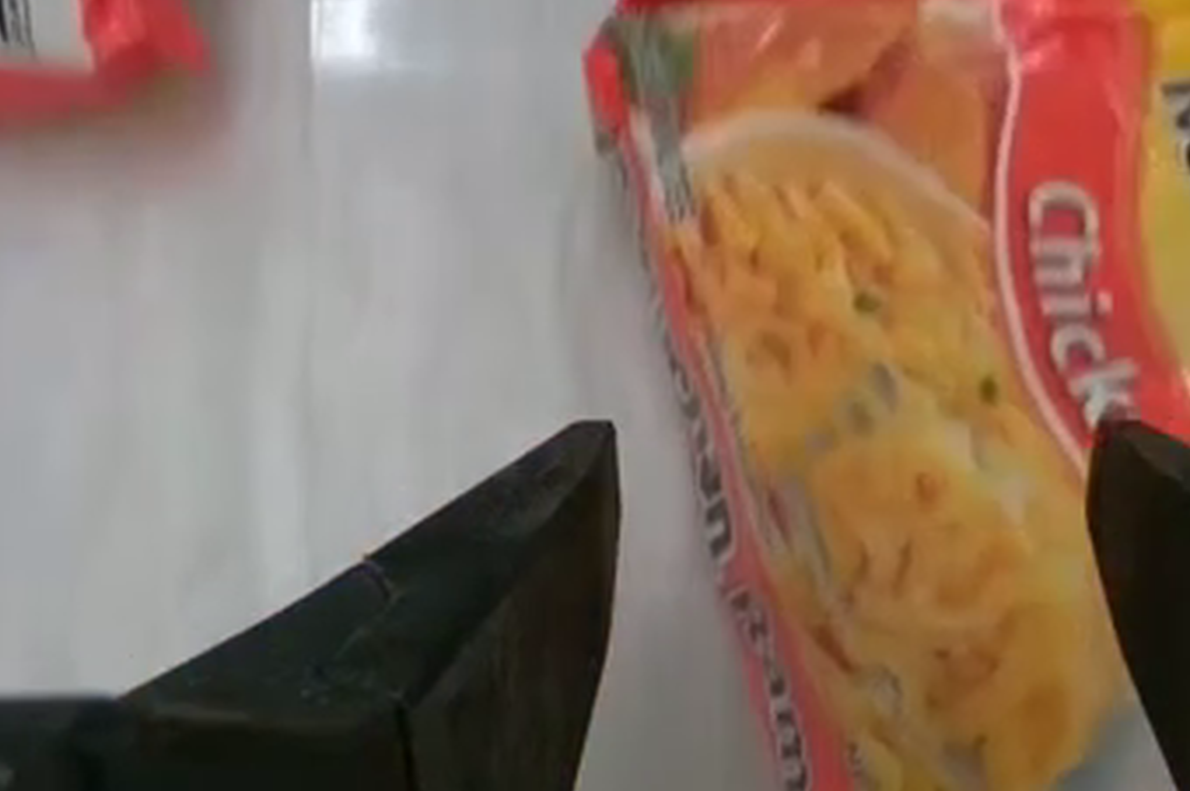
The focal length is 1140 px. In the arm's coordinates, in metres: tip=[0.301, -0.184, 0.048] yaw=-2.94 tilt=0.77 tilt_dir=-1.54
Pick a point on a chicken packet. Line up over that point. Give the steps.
Chicken packet: at (943, 351)
Spot straight below the gripper: (833, 515)
Gap right in the image ≈ 0.014 m
Gap up in the image ≈ 0.020 m
Image right, in the arm's axes = (cos(yaw), sin(yaw)) = (cos(-2.94), sin(-2.94)) = (-0.980, -0.200)
Image up, in the arm's axes = (-sin(yaw), cos(yaw)) = (0.200, -0.980)
Move = gap right × image right + gap up × image up = 0.014 × (-0.980, -0.200) + 0.020 × (0.200, -0.980) = (-0.010, -0.022) m
New position = tip + move = (0.301, -0.184) + (-0.010, -0.022) = (0.291, -0.206) m
Length of the move = √((-0.010)² + (-0.022)²) = 0.024 m
Lined up before moving (within 0.02 m)? 0.024 ≥ 0.02, so no
